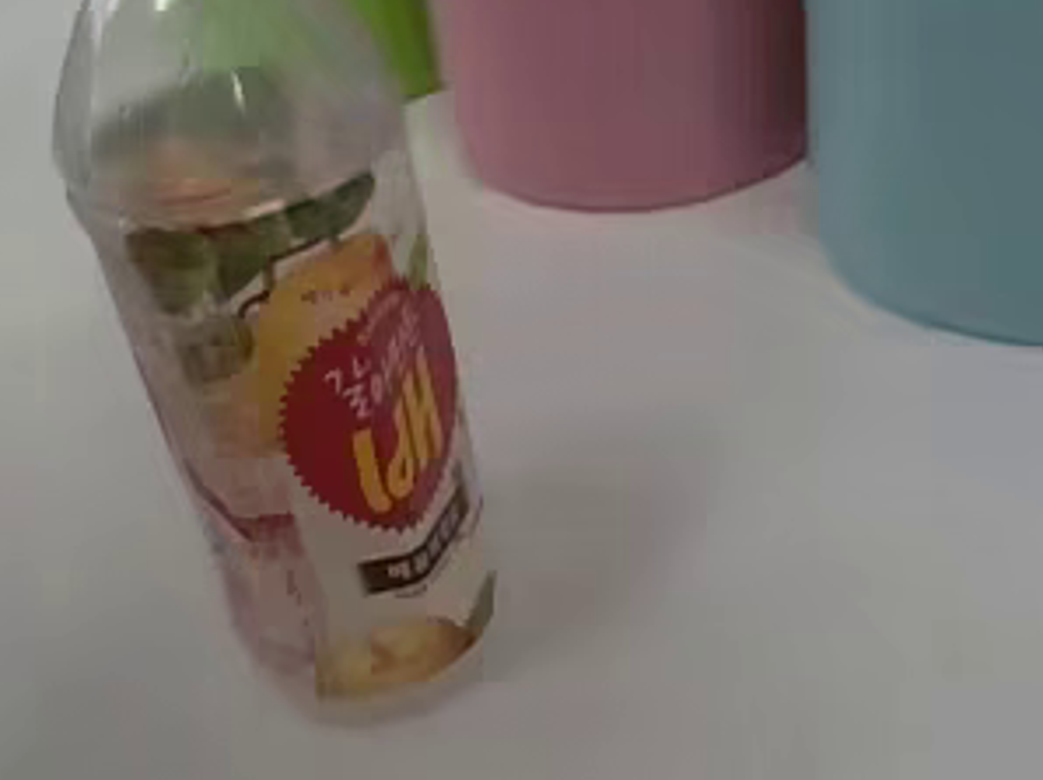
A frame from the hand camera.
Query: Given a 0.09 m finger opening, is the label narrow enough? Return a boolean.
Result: True
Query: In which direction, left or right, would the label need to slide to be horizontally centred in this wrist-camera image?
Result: Right.
